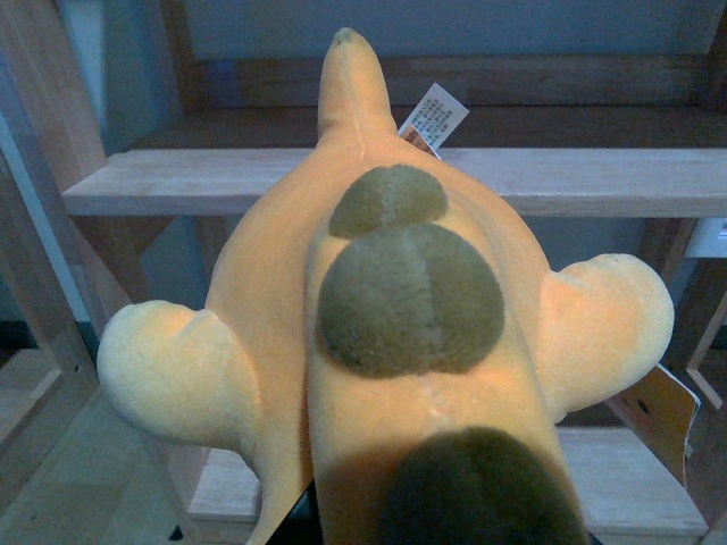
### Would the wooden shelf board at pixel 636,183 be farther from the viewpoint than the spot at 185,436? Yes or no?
Yes.

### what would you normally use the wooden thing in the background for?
it's a shelf, so it's normally used for storing or displaying things.

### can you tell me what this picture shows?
a close-up of a soft orange stuffed toy with dark greenish-brown patches, in front of wooden shelves and a bluish wall.

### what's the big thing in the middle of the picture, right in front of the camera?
an orange plush toy

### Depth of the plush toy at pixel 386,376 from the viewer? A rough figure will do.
0.06 meters.

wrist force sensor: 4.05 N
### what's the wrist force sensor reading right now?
the wrist force sensor reads 4.05 N.

